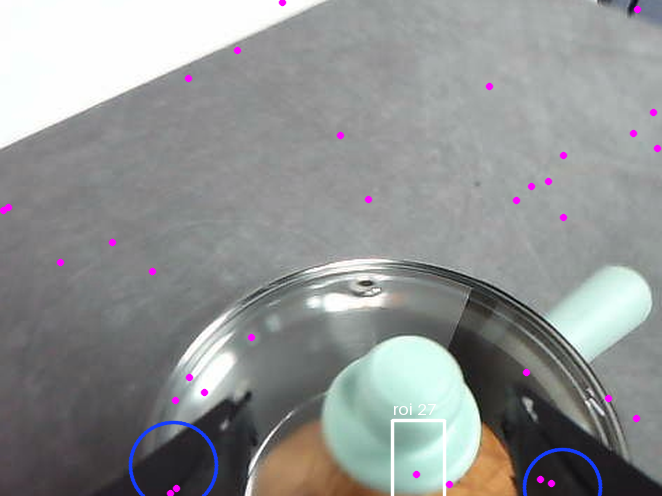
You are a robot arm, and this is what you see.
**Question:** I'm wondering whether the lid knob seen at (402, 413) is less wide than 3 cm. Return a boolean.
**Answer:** false

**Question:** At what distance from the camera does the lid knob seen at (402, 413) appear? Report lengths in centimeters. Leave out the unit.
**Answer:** 18

